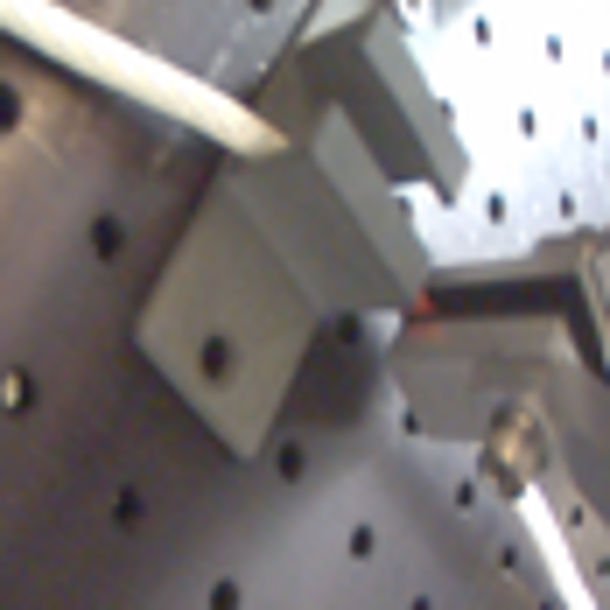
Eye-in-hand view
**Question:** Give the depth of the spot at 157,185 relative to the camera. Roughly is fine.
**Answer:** Roughly 125 millimetres

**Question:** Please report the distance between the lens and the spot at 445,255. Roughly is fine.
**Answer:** Roughly 171 millimetres

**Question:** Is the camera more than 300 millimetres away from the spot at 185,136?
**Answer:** No

